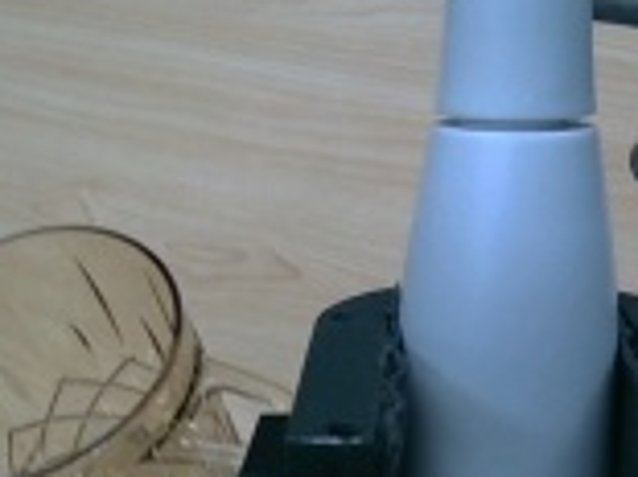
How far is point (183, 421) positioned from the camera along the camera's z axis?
221 mm

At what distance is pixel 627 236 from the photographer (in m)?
0.34

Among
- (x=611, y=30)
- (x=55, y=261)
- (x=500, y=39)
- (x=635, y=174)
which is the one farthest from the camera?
(x=611, y=30)

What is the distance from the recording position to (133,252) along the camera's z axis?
0.24m

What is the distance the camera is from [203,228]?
384 mm

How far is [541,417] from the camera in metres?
0.08

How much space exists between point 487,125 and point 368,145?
317 millimetres

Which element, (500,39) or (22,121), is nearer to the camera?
(500,39)

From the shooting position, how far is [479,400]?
3.33 inches

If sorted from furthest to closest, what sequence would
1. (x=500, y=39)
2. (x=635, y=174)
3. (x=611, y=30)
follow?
1. (x=611, y=30)
2. (x=635, y=174)
3. (x=500, y=39)

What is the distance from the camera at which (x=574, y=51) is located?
0.274 feet

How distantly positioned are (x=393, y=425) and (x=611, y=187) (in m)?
0.30

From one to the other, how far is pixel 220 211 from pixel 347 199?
5.4 centimetres

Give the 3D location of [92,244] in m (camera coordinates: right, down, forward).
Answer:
(-0.061, 0.002, 0.253)

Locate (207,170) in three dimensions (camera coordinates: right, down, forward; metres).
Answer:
(-0.047, -0.029, 0.406)

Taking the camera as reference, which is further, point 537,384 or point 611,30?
point 611,30

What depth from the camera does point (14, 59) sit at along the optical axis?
0.48 metres

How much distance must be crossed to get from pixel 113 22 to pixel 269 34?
0.285 ft

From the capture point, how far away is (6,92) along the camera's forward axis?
0.47 meters

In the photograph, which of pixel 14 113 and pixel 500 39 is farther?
pixel 14 113

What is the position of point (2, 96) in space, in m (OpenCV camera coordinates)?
(-0.152, -0.068, 0.463)

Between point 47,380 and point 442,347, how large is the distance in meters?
0.23

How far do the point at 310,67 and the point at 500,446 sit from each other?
37.1cm
